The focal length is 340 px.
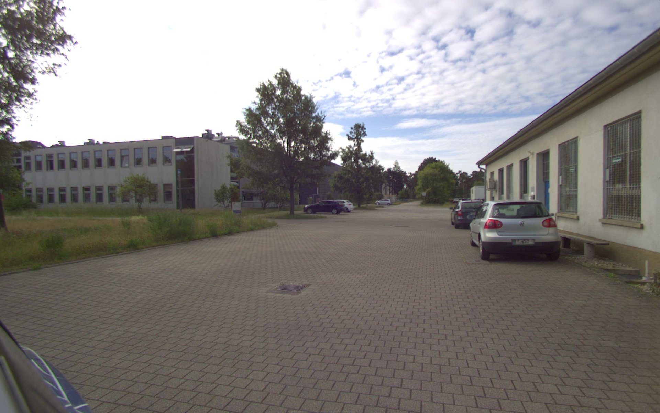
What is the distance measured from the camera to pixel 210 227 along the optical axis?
14.0 meters

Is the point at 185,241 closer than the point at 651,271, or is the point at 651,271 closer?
the point at 651,271

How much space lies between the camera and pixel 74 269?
7.34 meters

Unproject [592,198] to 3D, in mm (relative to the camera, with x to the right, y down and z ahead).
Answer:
(7120, -166, 9109)

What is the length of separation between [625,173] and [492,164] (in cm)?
1666

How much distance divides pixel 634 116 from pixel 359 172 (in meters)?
47.4

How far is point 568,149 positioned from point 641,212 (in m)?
4.43

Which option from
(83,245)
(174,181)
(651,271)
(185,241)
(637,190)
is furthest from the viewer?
(174,181)

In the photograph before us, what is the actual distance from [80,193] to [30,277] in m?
41.2

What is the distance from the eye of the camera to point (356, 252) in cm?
1018

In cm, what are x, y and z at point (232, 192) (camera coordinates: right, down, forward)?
(-987, -130, 3648)

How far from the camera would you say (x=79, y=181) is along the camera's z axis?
40646mm

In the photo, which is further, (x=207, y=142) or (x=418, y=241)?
(x=207, y=142)

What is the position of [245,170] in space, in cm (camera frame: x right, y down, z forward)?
(-658, -282, 2834)

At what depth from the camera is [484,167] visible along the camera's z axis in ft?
84.4

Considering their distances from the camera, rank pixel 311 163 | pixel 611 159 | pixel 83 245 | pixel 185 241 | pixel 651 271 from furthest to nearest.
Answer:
pixel 311 163, pixel 185 241, pixel 83 245, pixel 611 159, pixel 651 271

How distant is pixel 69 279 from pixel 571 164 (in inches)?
531

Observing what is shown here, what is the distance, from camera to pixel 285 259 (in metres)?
9.17

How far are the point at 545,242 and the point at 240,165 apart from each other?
23807 mm

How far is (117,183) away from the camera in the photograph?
38985 mm

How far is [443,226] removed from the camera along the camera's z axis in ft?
63.0

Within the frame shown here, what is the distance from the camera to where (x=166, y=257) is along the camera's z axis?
929 cm
